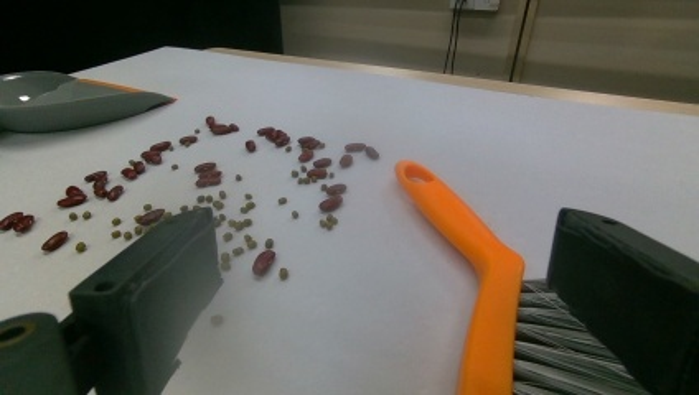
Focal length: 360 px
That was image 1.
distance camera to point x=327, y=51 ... 171.5 centimeters
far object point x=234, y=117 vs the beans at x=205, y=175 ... point x=234, y=117
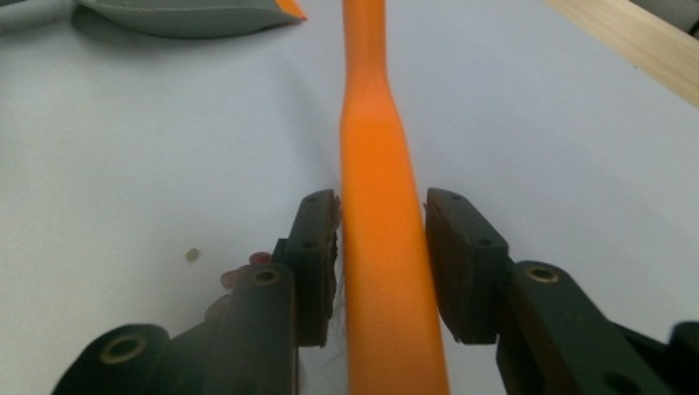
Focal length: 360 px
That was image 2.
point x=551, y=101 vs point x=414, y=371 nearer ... point x=414, y=371
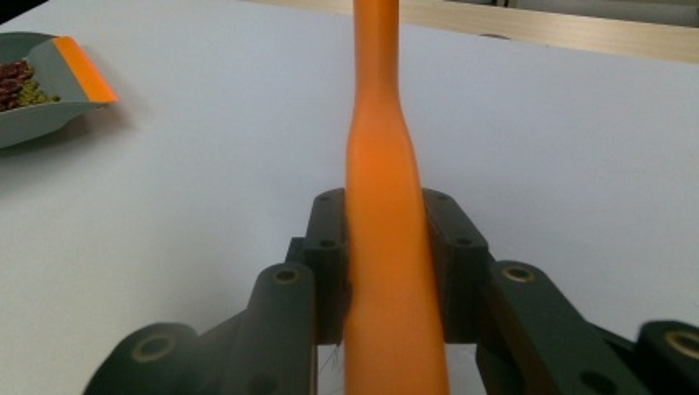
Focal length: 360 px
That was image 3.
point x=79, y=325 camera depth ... 18.1 centimeters
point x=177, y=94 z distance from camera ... 30.4 centimeters
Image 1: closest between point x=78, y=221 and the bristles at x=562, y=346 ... the bristles at x=562, y=346
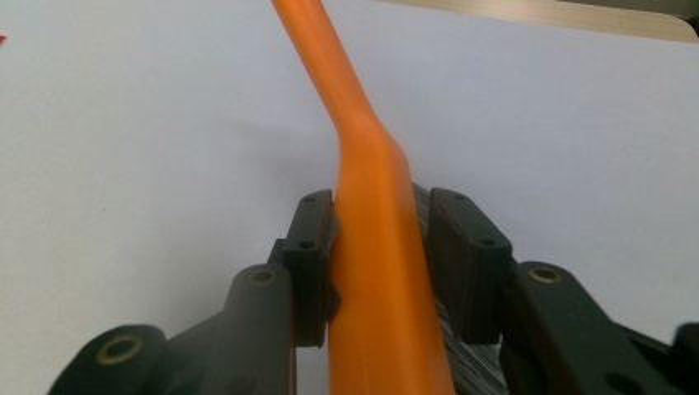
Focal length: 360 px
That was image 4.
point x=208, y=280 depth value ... 14.9 centimeters
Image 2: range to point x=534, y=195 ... 18.1 centimeters
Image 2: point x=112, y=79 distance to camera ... 23.4 centimeters
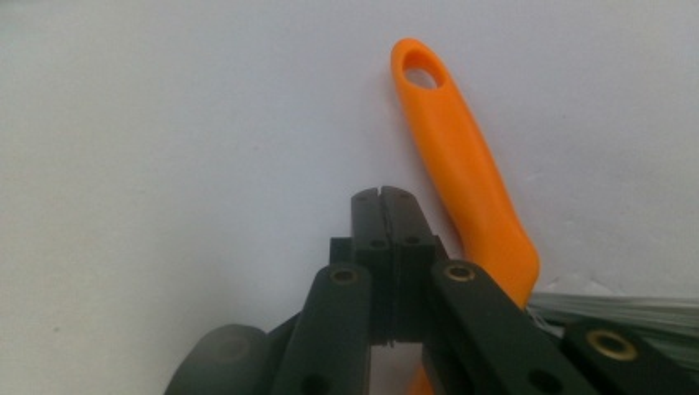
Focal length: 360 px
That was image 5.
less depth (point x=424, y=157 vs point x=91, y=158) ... point x=424, y=157
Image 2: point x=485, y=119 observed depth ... 20.9 centimeters
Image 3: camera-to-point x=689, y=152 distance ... 21.3 centimeters
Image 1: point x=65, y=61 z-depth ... 92.8 centimeters
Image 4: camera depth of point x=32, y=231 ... 16.4 centimeters
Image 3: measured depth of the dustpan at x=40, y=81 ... 32.3 centimeters
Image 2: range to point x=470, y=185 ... 18.5 centimeters
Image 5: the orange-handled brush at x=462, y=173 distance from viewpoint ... 10.2 centimeters
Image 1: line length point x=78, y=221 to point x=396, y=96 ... 29.8 centimeters
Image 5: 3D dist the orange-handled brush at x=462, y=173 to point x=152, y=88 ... 15.1 centimeters
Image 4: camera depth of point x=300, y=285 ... 7.4 centimeters
